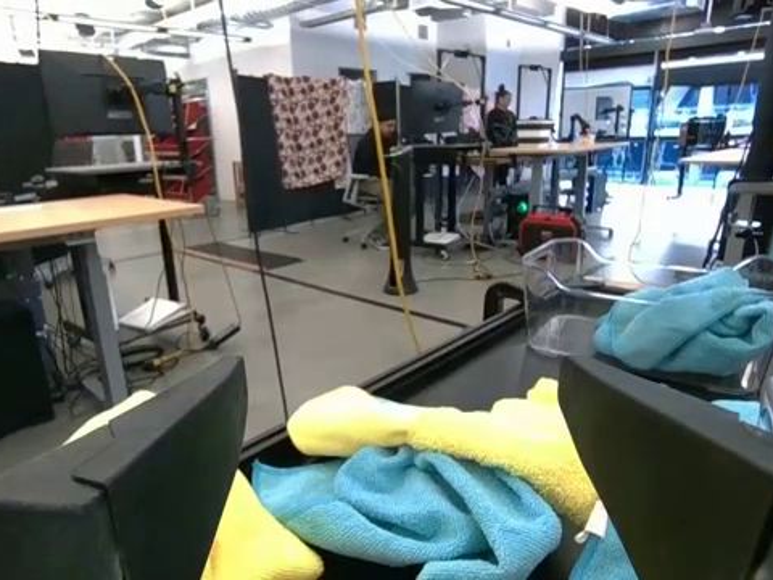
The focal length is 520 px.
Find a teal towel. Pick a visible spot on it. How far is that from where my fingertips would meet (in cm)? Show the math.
Where the fingertips would meet: pixel (403, 386), depth ≈ 11.0 cm
Teal towel: pixel (688, 316), depth ≈ 53.0 cm
Forward = object depth - fingertip depth = 53.0 - 11.0 = 42.0 cm
Right of the fingertips ≈ 33.1 cm
Down from the fingertips ≈ 0.3 cm
Total distance = √(forward² + right² + down²) = √(42.0² + 33.1² + 0.3²) = 53.5 cm
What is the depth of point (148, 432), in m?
0.07
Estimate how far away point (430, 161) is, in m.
3.61
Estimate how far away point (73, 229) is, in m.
1.54
